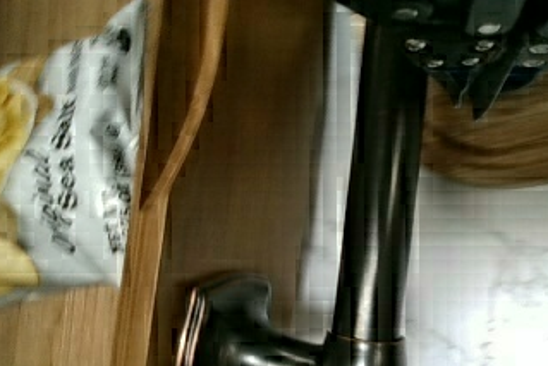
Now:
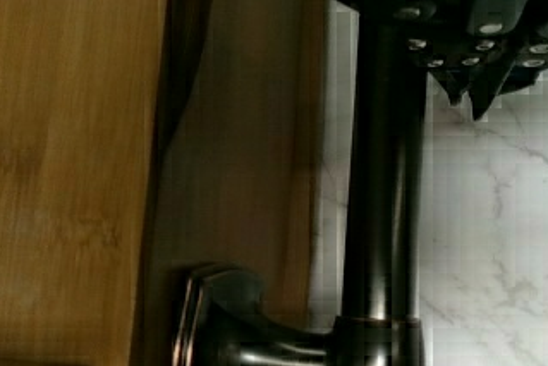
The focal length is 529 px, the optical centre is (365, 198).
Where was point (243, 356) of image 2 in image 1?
moved
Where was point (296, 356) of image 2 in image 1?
moved
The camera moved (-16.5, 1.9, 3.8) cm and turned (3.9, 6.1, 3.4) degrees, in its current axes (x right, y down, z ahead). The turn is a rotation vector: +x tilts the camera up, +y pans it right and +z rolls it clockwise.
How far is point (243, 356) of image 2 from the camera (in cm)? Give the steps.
Same point in image 1: it moved, so can't triangulate
Estimated depth ≈ 12.8 cm
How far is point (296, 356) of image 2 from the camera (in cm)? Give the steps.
Same point in image 1: it moved, so can't triangulate
Estimated depth ≈ 13.1 cm
